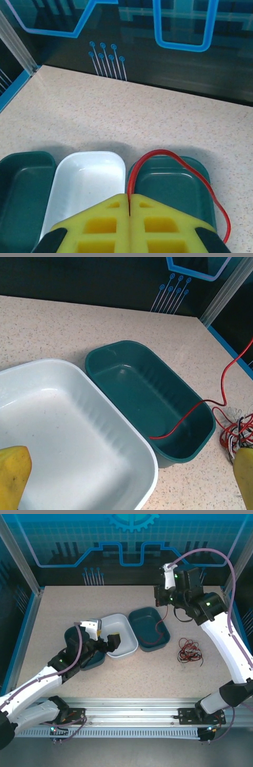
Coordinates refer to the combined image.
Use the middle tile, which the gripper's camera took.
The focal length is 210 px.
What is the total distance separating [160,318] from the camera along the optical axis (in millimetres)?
694

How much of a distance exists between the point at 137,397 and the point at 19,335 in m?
0.27

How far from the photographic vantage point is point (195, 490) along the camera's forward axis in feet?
1.11

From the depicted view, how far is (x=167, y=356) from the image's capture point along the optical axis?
56.4 centimetres

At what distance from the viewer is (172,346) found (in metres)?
0.61

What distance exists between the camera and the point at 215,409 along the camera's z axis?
49.2 cm

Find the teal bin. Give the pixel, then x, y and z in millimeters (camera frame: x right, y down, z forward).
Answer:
(118, 357), at (-17, -56, 439)

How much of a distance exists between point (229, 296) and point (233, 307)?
44mm

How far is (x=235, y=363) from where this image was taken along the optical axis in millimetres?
685

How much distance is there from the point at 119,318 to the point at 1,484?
570mm

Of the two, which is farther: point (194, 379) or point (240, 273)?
point (240, 273)

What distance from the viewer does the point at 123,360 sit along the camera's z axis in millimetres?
453

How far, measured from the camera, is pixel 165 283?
2.113ft

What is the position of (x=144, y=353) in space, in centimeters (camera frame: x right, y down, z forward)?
(3.9, -6.5, 43.8)

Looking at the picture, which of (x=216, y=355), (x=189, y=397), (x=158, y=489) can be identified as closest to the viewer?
(x=158, y=489)

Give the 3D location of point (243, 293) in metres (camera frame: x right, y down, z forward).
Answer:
(0.418, -0.320, 0.723)

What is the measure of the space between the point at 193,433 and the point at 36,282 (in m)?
0.49

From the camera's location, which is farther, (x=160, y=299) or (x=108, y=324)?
(x=160, y=299)
